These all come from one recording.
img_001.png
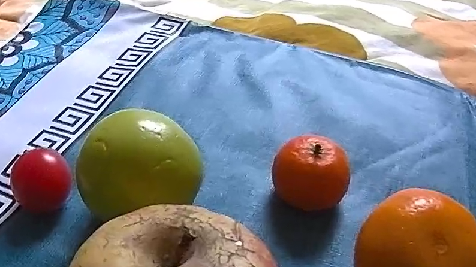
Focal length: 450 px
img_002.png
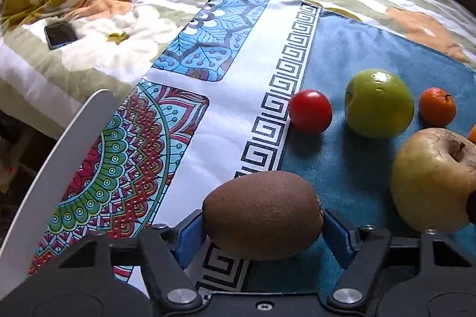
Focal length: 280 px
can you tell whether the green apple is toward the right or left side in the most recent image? right
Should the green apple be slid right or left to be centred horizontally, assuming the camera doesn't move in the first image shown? right
